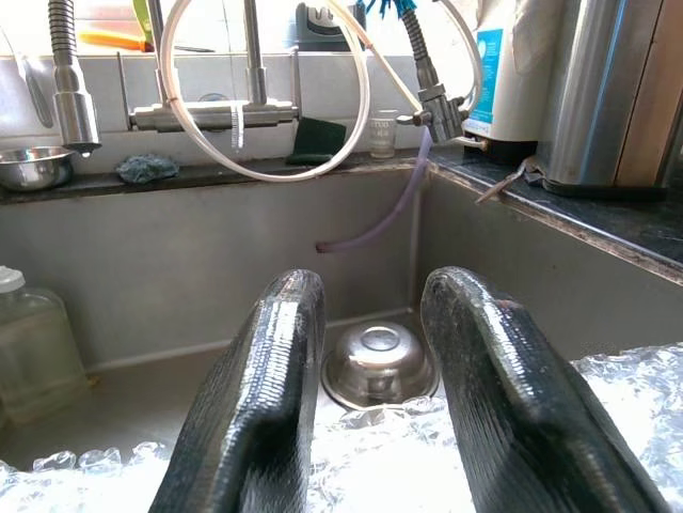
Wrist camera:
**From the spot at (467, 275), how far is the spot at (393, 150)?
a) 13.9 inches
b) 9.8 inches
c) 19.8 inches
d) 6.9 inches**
c

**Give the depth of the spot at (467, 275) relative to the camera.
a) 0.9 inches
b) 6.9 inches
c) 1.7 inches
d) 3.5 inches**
d

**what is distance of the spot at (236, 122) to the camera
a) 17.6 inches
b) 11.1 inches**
a

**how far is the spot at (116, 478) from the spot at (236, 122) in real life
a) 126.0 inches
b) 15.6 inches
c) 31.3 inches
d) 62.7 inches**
b

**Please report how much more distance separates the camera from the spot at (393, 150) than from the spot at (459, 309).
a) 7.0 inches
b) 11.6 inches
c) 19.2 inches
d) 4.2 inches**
c

